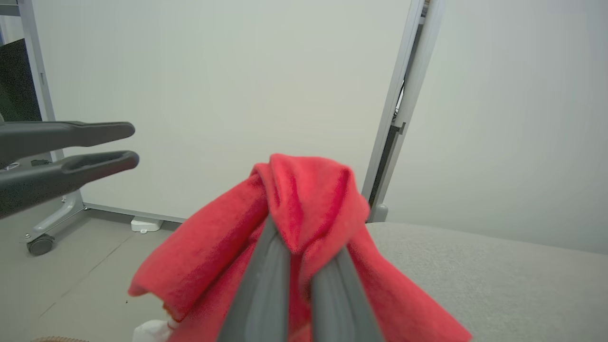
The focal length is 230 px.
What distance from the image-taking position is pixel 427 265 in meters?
0.350

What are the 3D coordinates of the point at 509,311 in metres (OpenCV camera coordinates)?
(0.261, 0.178, 0.274)

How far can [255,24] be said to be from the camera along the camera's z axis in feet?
1.850

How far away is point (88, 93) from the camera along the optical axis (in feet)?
2.147

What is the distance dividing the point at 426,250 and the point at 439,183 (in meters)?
0.400

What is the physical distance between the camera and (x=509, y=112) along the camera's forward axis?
0.607 meters

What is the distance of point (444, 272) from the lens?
336 millimetres

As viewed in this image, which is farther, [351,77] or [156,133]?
[156,133]

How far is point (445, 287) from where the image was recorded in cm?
30.9

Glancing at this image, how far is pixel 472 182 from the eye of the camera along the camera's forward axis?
700 mm

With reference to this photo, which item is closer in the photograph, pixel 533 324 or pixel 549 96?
pixel 533 324

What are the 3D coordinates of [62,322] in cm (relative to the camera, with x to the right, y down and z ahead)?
(-57.5, 36.8, 51.7)

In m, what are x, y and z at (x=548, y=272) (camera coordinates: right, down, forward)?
(0.401, 0.166, 0.350)

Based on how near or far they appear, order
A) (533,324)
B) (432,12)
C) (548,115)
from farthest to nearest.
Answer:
(548,115), (432,12), (533,324)

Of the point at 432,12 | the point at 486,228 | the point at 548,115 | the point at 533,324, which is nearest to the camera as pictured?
the point at 533,324

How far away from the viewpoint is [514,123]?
0.617 m

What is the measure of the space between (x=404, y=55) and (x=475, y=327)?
56.8cm

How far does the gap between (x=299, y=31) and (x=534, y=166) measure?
0.784 meters

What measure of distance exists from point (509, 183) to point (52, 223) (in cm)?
145.5

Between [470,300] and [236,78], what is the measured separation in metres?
0.658

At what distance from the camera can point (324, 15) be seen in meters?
0.547

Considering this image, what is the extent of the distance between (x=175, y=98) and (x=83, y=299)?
590mm
